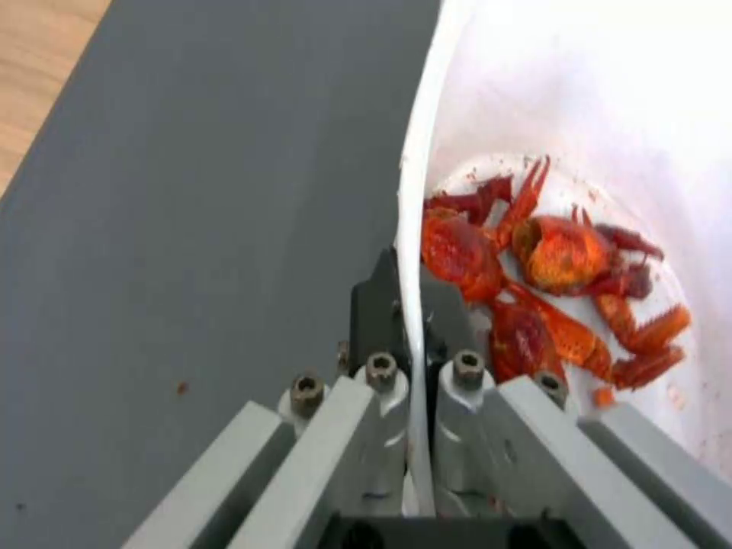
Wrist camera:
depth order point (65, 411) vs point (528, 146) - farther: point (528, 146)
point (711, 207) to point (250, 218) straight line: 23.8 centimeters
Euclidean distance point (458, 355) to point (65, 411): 16.9 centimeters
